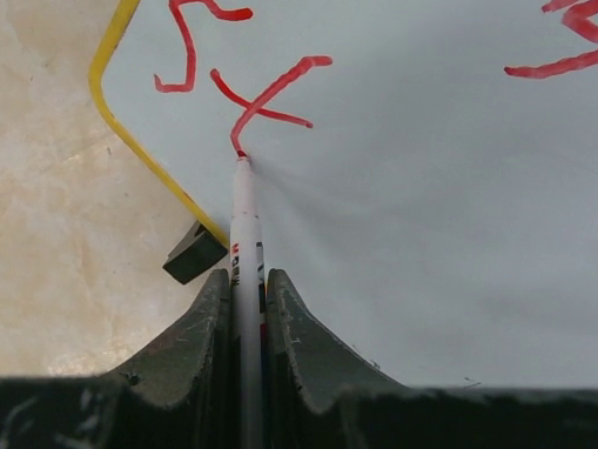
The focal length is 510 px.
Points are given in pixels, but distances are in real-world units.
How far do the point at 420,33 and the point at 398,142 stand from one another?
3.4 centimetres

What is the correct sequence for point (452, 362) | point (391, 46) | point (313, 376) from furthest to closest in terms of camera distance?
point (452, 362)
point (391, 46)
point (313, 376)

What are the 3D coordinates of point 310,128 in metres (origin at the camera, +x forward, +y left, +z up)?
(0.160, -0.003, 0.030)

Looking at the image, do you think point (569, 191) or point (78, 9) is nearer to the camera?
point (569, 191)

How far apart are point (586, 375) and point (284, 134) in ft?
0.413

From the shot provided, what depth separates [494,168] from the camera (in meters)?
0.140

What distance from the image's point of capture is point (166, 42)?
0.165m

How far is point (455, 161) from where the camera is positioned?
0.475ft

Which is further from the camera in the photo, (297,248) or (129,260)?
(129,260)

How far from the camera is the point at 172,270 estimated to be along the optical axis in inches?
8.49

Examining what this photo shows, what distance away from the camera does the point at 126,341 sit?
0.245 m

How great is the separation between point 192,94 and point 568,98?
0.115 m

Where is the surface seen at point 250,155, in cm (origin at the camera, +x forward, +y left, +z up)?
(18.0, 1.7, 2.5)

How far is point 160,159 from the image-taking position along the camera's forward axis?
20.5 cm

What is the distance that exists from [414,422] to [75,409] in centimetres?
2.1

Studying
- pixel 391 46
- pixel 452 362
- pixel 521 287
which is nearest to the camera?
pixel 391 46

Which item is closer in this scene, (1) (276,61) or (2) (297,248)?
(1) (276,61)

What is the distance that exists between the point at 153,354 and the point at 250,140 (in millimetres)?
105

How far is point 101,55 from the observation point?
183mm

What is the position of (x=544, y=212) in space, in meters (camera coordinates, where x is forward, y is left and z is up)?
(0.141, -0.066, 0.003)

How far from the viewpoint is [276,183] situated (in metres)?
0.185

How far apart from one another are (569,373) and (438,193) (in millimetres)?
78

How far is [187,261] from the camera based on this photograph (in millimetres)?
211
